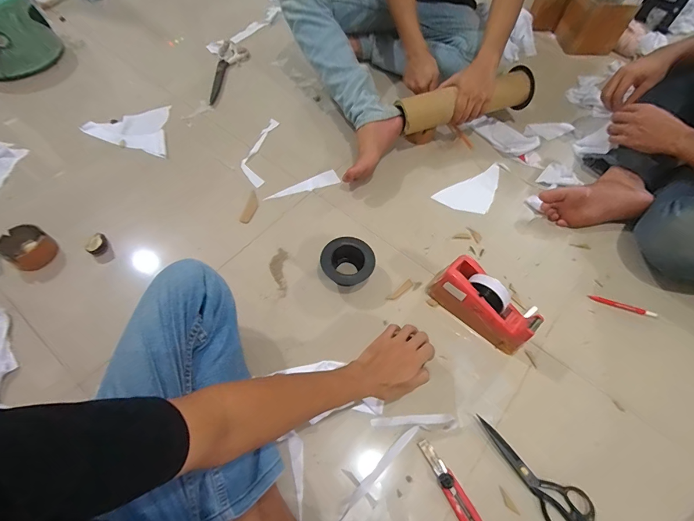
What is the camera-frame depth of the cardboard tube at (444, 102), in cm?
91.3
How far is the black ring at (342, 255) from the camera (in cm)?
72.8
